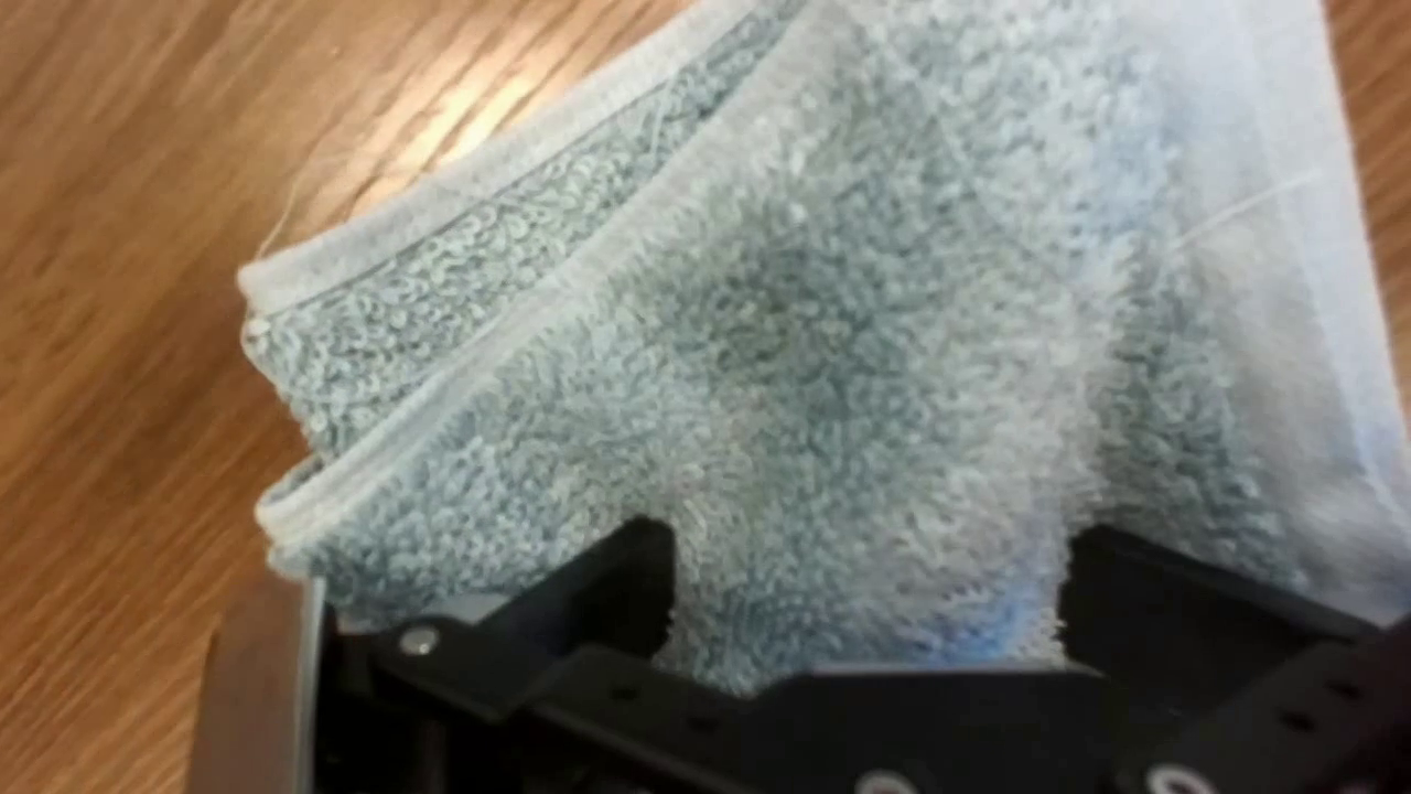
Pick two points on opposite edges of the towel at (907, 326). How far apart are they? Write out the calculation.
Physical size: about 18.0 cm
Edge pixels: (278, 391), (1371, 279)
Size in pixels = sqrt((1371 - 278)^2 + (391 - 279)^2) = 1099 px
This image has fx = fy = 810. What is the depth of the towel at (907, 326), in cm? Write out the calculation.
Distance = focal length * physical size / size in pixels = 810 * 18.0 / 1099 = 13.3 cm
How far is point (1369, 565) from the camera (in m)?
0.14
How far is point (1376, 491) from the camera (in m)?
0.13
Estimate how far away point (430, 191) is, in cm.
13.5
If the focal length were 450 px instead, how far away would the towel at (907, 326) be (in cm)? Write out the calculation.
Distance = focal length * physical size / size in pixels = 450 * 18.0 / 1099 = 7.4 cm
